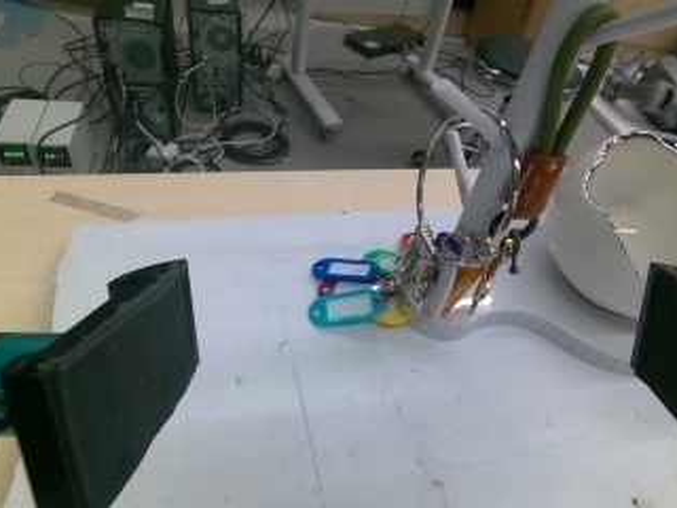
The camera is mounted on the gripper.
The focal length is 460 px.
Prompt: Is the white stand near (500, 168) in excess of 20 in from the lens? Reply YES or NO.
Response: NO

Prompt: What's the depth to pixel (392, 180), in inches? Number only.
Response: 17.6

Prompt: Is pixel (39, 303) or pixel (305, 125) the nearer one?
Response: pixel (39, 303)

